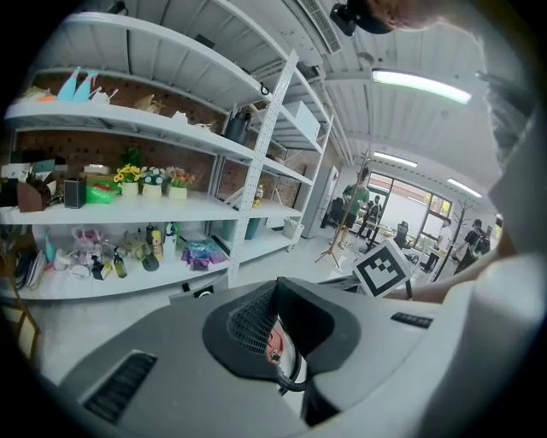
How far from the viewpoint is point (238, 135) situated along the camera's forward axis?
2.293 ft

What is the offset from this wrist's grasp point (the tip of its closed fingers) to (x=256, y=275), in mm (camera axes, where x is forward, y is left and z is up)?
(1083, 180, -516)

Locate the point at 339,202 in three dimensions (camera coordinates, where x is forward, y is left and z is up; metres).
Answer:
(4.632, -2.478, 0.570)

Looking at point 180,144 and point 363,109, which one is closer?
point 180,144

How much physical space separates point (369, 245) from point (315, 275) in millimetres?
2352

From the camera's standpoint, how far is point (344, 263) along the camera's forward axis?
6.378ft

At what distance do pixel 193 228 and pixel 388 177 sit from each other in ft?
19.779

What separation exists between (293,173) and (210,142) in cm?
81.6

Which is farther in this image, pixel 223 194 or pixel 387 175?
pixel 387 175

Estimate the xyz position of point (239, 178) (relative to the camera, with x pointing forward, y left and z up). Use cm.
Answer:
(154.6, 43.1, 48.3)

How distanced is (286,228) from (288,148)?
119.2 cm

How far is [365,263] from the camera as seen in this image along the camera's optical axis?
0.156 metres

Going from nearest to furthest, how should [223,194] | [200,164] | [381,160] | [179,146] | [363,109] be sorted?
[179,146]
[200,164]
[223,194]
[363,109]
[381,160]

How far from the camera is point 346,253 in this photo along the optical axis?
2418 millimetres

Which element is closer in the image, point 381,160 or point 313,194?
point 313,194

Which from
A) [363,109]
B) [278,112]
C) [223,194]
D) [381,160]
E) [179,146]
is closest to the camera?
[278,112]

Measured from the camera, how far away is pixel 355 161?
4.371 meters

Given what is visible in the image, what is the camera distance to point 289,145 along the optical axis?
5.420 ft

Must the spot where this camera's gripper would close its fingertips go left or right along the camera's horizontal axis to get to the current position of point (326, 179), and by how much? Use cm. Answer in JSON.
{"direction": "right", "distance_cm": 96.3}

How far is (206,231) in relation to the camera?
1336 millimetres

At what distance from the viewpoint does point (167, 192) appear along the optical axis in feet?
2.440

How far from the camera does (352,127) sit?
2.626 metres

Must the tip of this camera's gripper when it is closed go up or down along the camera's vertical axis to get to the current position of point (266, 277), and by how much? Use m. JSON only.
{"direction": "down", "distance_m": 0.541}

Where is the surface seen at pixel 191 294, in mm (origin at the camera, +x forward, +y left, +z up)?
(405, 315, -296)

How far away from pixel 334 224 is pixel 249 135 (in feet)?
14.851

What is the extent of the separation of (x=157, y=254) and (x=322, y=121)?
2216mm

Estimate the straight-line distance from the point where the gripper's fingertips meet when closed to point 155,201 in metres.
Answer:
0.859
